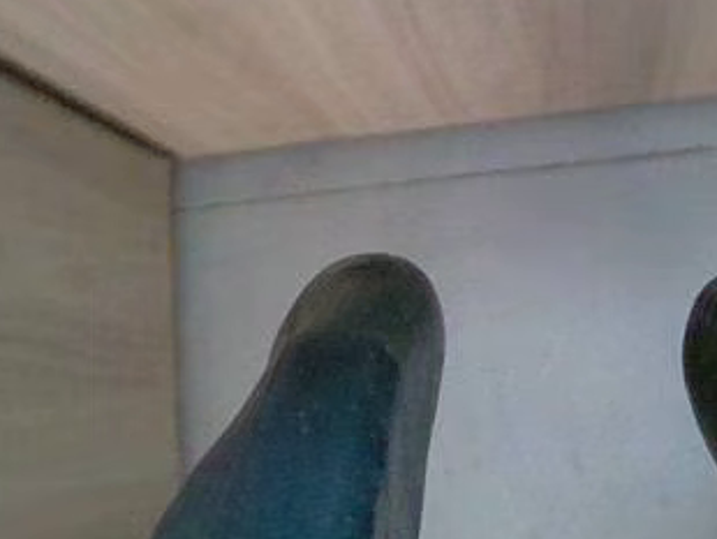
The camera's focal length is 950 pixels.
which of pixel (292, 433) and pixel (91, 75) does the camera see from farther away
pixel (91, 75)
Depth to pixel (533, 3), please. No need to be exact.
19 inches
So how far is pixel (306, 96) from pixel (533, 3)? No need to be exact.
7 inches
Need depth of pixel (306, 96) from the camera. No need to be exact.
24 inches
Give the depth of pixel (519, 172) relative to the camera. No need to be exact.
27 inches
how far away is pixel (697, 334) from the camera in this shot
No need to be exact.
4 inches
